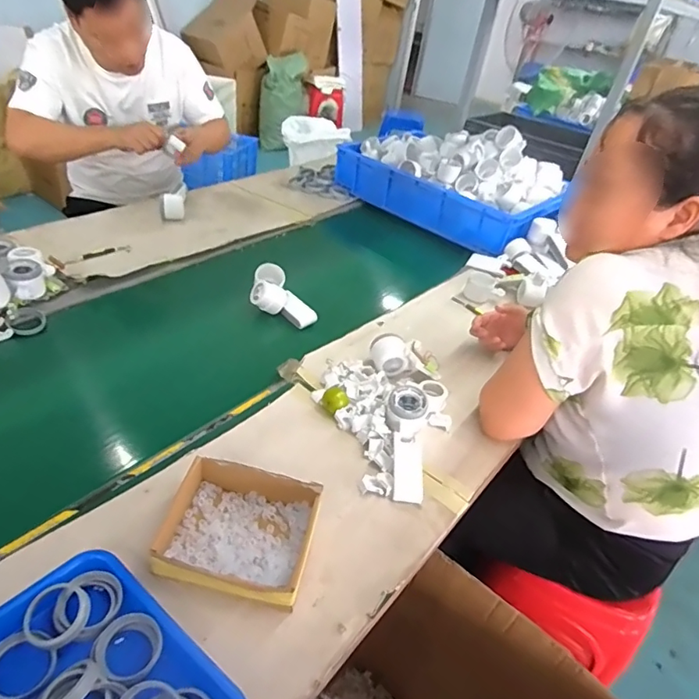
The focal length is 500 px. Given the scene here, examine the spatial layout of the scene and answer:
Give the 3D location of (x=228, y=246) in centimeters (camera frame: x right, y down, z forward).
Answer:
(-29.4, -24.4, 121.7)

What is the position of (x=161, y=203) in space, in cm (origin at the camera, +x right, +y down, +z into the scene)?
(-48.3, -36.8, 128.7)

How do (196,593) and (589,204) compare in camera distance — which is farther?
(589,204)

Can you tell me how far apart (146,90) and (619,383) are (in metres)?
1.56

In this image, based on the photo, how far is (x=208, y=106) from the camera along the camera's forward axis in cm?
172.7

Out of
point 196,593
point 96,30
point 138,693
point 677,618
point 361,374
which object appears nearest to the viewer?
point 138,693

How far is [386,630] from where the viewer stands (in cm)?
120.4

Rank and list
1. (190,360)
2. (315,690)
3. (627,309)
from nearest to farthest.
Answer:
(315,690)
(627,309)
(190,360)

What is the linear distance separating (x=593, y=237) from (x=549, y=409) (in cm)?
24.9

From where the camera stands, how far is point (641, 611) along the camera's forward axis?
898 mm

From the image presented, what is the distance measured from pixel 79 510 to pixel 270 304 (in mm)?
522

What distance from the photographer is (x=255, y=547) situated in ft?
1.86

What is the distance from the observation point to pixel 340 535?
2.010 ft

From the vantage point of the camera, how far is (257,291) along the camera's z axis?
3.217 feet

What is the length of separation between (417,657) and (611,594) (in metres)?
0.56

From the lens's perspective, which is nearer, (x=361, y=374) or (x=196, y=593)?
(x=196, y=593)

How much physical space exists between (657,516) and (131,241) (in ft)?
3.88

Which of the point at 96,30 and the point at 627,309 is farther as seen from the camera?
the point at 96,30

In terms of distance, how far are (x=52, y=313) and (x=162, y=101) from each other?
99.9 centimetres

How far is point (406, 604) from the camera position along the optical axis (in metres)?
1.21

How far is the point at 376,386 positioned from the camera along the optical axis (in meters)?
0.82

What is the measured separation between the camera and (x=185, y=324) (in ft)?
3.64

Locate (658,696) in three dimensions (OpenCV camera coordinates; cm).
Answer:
(85.7, 96.6, 136.7)
